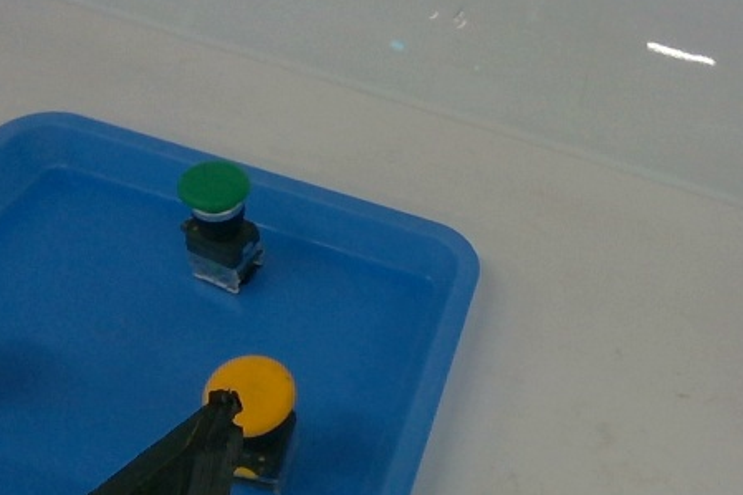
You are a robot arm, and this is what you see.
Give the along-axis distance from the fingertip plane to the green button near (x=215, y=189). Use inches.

9.8

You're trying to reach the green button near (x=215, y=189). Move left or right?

left

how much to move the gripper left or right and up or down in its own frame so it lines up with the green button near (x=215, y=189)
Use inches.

left 5.4 / down 2.6

